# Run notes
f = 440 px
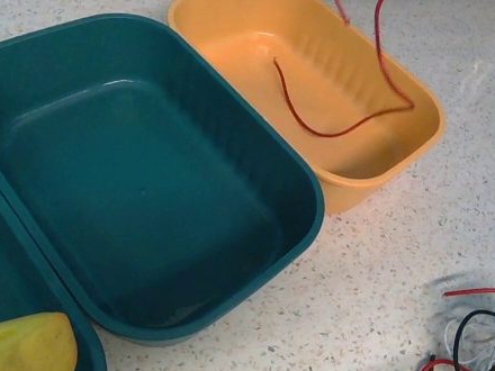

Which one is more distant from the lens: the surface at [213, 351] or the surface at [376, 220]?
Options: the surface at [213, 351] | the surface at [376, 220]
the surface at [376, 220]
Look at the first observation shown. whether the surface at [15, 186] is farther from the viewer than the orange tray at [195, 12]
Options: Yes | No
No
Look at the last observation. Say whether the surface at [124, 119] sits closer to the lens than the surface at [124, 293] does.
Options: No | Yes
No
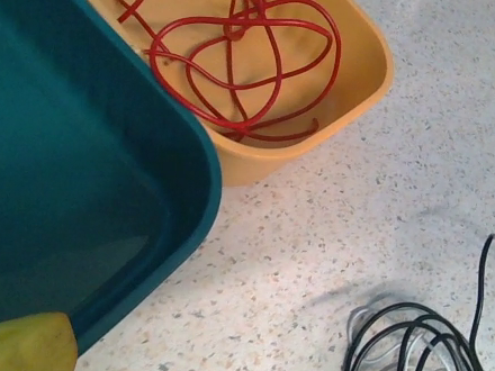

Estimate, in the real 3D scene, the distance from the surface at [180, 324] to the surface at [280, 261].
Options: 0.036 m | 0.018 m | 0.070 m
0.070 m
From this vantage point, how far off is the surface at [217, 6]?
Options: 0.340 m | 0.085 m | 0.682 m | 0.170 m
0.340 m
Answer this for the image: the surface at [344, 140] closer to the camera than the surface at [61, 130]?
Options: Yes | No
No
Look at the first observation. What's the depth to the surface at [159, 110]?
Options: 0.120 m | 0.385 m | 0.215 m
0.385 m
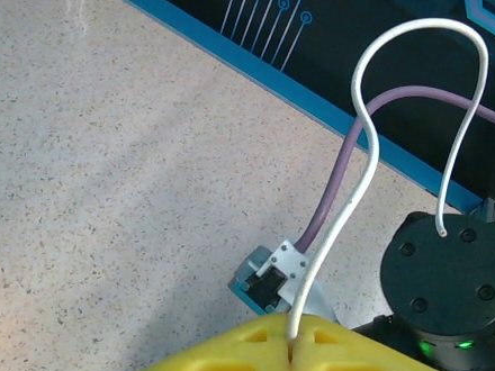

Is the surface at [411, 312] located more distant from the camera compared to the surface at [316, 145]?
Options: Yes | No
No
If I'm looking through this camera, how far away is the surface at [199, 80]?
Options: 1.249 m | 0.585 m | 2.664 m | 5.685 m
0.585 m
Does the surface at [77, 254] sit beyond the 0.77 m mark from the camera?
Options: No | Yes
No
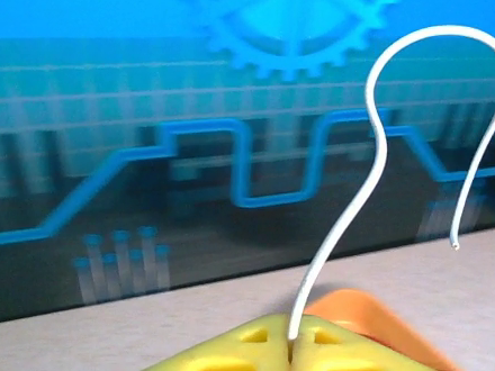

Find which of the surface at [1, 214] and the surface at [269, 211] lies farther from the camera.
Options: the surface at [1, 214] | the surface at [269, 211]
the surface at [269, 211]
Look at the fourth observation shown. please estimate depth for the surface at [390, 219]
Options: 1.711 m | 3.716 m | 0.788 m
0.788 m
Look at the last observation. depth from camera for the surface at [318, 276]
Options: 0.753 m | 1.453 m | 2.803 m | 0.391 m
0.753 m
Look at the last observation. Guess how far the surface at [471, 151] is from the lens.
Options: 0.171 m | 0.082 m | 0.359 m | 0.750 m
0.750 m
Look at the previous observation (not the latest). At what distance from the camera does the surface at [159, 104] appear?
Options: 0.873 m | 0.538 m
0.538 m
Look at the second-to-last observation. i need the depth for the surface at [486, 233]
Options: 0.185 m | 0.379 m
0.185 m
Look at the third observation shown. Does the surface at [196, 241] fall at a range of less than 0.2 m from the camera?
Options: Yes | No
No
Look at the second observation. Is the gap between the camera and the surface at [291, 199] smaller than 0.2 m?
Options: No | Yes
No
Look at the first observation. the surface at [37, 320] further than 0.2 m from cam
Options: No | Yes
No
